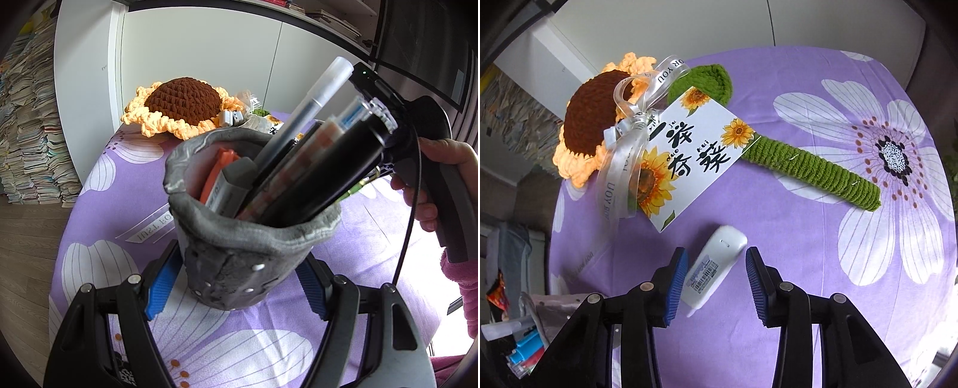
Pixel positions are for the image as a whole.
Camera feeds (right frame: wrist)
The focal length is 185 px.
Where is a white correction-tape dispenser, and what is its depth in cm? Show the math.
Position in the image: (714, 270)
Edges: (693, 263), (722, 282)
Apparent size = sqrt((722 - 693)^2 + (282 - 263)^2) = 35 px
Real size ≈ 2.4 cm
Distance from the camera = focal length * real size / apparent size = 185 * 2.4 / 35 = 12.7 cm
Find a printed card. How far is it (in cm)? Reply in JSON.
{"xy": [689, 155], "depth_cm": 14.2}
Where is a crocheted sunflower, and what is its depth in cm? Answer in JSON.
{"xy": [590, 122], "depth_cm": 15.8}
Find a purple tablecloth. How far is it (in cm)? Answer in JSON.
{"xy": [794, 239], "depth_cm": 12.9}
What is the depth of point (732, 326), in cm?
12.1
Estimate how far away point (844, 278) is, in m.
0.11
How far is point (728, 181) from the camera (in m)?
0.16
